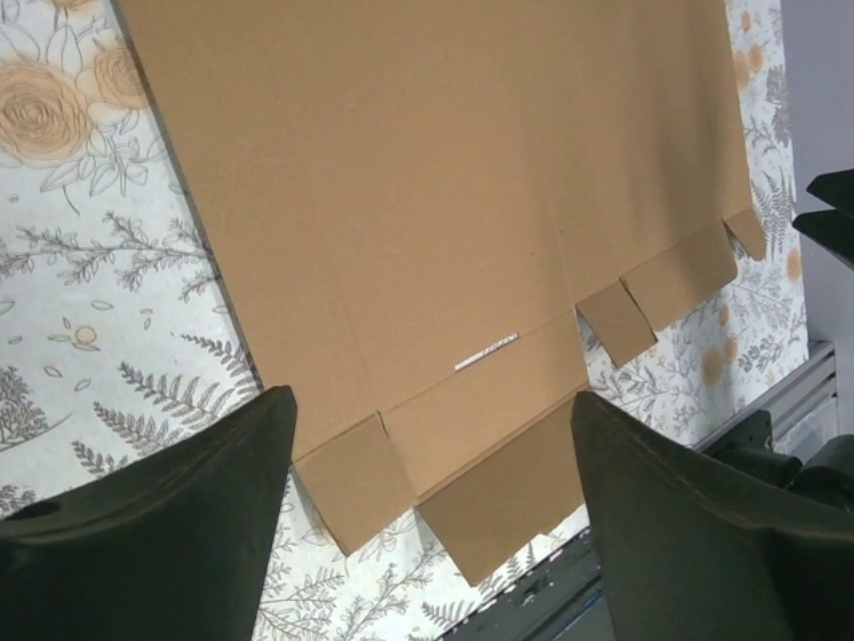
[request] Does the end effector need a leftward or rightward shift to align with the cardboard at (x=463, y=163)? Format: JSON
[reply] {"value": "right"}
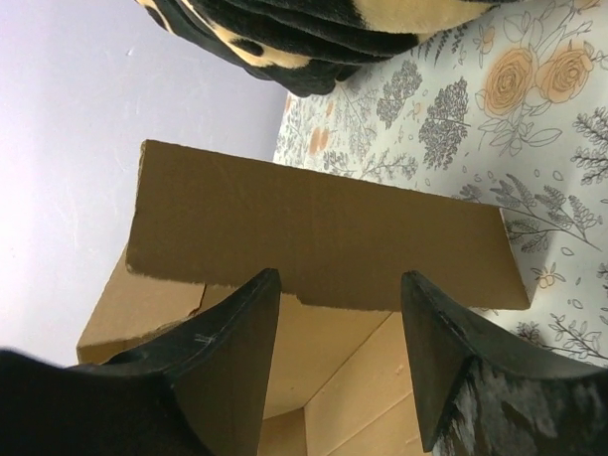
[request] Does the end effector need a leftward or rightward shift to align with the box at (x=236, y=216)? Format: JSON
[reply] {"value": "left"}
